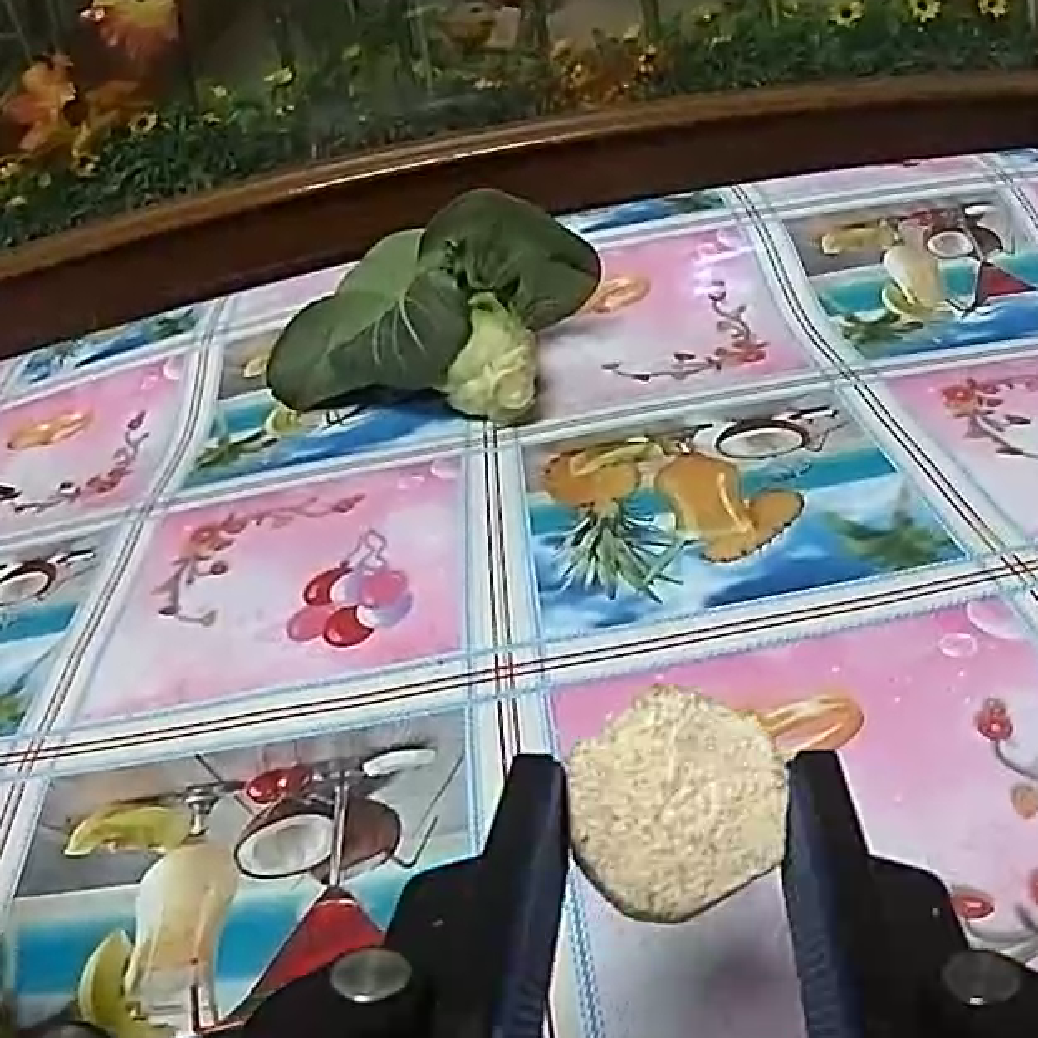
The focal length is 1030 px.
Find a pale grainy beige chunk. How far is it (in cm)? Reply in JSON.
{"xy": [681, 786], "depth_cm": 12.5}
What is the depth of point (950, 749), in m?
0.215
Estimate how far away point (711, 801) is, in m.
0.124
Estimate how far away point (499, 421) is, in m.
0.385
